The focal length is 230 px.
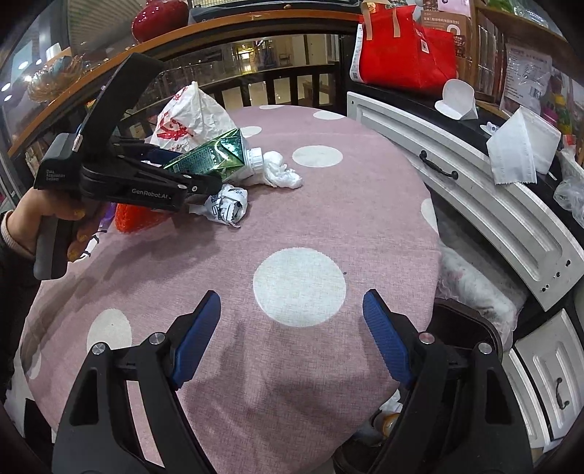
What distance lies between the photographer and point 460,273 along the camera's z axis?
41.0cm

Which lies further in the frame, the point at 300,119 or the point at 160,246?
the point at 300,119

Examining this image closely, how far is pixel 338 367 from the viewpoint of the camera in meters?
0.120

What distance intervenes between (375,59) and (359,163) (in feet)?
1.496

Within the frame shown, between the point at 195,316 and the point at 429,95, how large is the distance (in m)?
0.640

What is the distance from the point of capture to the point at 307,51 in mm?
951

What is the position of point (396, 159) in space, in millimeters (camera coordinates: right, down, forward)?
(144, -107, 279)

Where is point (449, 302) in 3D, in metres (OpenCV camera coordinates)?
(0.257, 0.109, 0.294)

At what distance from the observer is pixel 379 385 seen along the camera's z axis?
0.353 ft

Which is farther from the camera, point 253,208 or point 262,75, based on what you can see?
point 262,75

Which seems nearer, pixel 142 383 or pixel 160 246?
pixel 142 383

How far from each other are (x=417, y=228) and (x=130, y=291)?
28.2cm

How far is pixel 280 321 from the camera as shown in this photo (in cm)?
14.6

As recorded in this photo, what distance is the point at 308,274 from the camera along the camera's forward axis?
0.171 meters

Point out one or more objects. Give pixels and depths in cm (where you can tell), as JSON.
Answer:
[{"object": "red bag", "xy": [402, 55]}, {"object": "pink dotted table", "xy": [329, 226], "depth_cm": 20.3}, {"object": "white tissue", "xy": [281, 173], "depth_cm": 23.8}, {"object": "balled paper", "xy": [228, 206], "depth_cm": 20.5}, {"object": "dark bin", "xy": [464, 339], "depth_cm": 29.3}, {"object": "wooden-topped railing", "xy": [256, 84], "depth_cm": 99.2}]

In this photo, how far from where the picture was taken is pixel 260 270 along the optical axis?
0.177m

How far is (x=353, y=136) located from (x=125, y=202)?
0.338 metres

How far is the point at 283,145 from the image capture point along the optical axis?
0.335 meters
